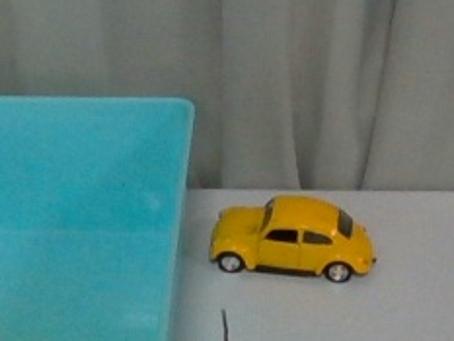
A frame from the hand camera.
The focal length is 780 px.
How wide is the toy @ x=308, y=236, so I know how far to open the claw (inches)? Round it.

2 in

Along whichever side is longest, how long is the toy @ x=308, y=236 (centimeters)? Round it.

10 cm

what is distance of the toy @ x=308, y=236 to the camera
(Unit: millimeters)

487 mm

